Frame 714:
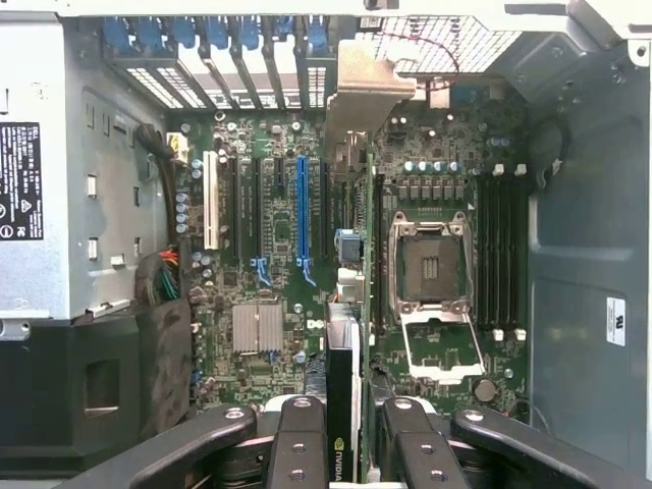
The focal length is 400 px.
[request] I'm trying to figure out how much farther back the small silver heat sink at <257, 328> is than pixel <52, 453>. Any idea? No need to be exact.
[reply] Approx. 6 in.
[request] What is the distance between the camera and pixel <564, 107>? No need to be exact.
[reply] Approx. 12 in.
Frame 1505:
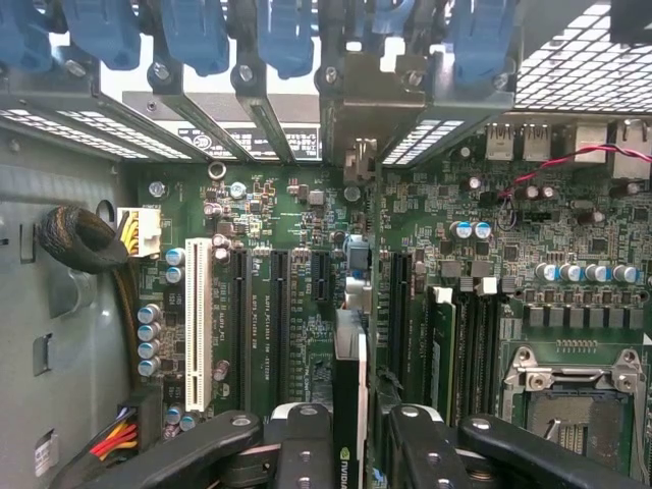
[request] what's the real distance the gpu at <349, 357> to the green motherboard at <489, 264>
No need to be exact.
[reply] Approx. 4 in.
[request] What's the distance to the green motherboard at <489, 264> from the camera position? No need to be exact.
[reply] Approx. 8 in.
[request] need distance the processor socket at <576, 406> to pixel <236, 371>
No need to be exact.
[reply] Approx. 7 in.
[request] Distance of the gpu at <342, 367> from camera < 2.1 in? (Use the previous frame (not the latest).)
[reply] No.
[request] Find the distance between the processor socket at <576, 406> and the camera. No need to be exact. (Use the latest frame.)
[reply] Approx. 8 in.
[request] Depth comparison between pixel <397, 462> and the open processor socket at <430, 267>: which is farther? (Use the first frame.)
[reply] The open processor socket at <430, 267>.
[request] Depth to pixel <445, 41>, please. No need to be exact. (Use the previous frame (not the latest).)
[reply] Approx. 11 in.
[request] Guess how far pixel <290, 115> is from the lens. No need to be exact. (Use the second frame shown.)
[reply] Approx. 8 in.
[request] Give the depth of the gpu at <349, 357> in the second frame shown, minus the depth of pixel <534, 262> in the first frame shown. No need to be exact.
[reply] -9 in.
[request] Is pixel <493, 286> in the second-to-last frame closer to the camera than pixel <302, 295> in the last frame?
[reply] No.
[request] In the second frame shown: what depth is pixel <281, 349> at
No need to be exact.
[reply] Approx. 8 in.
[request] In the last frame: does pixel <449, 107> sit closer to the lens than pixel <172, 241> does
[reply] Yes.
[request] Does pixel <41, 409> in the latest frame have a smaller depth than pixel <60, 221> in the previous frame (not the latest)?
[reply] Yes.
